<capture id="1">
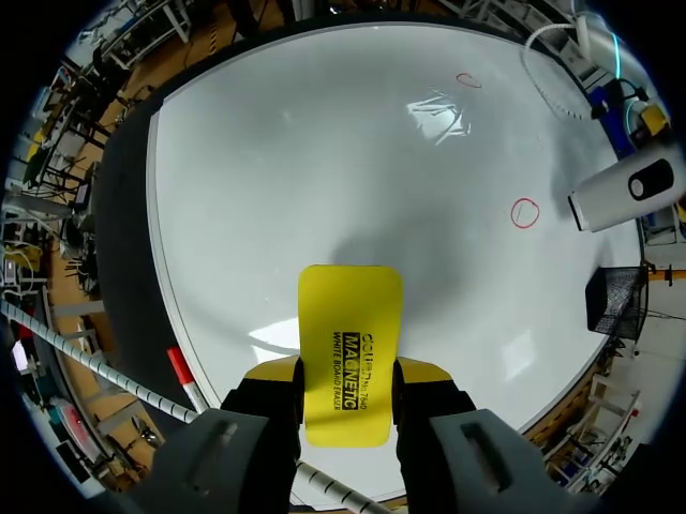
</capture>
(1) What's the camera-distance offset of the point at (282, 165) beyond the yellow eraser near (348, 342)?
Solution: 2.9 inches
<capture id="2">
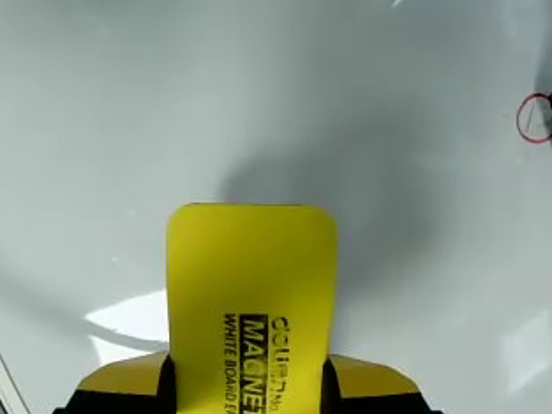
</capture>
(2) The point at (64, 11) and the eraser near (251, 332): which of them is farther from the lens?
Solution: the point at (64, 11)
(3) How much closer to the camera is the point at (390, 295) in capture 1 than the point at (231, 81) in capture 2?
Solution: 2.7 inches
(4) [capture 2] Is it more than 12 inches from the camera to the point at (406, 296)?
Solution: no
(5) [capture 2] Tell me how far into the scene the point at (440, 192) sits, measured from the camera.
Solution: 6.8 inches
